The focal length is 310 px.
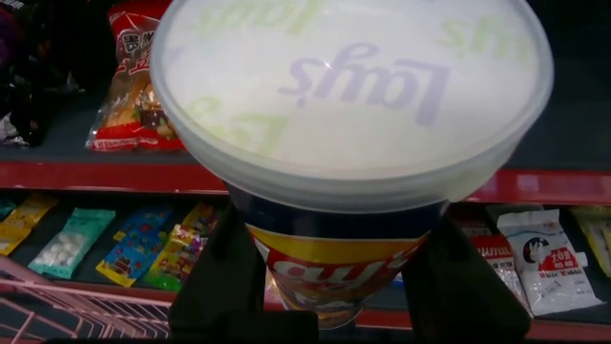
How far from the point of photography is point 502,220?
0.718 meters

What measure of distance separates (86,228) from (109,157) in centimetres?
56.4

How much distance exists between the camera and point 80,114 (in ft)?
1.814

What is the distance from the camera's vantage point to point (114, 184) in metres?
0.438

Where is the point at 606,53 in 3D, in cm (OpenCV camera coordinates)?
(49.7, -21.1, 50.8)

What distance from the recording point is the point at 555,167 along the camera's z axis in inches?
13.47

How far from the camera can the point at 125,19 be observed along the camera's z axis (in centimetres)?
48.9

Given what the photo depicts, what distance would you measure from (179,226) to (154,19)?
0.535m

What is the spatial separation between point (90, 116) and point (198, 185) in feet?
0.988

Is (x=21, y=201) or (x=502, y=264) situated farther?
(x=21, y=201)

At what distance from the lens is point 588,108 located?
41.9 cm

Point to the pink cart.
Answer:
(57, 306)

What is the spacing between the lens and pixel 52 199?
0.957 metres

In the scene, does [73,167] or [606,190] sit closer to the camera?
[606,190]

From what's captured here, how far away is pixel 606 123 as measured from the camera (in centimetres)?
39.2

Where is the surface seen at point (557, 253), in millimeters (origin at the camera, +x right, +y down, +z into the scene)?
(547, 160, 669)

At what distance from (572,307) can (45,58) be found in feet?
3.715

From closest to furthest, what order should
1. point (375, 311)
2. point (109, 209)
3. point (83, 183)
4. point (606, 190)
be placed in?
point (606, 190) < point (83, 183) < point (375, 311) < point (109, 209)
